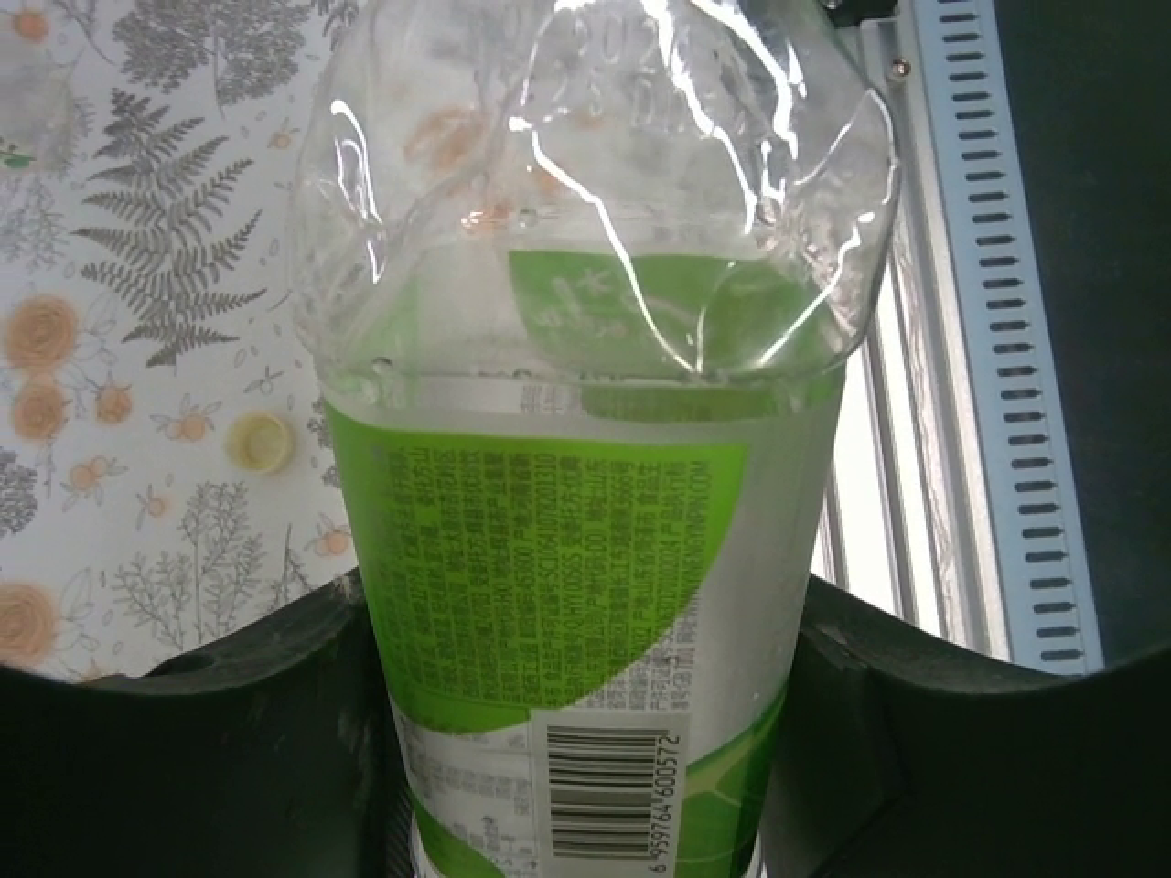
Operator: How wide is the small yellowish bottle cap, so I know how far to open the claw? A rough figure will do.
Robot: 0.03 m
Operator: Estimate, in the real 3D scene, the distance from the green label @ 531,566 to the small yellowish bottle cap @ 258,447. A rough figure will do.
Robot: 0.32 m
Operator: depth of the green label @ 531,566
A rough figure will do.
Robot: 0.07 m
Operator: What's the depth of the small yellowish bottle cap in this frame? A rough figure will do.
Robot: 0.35 m
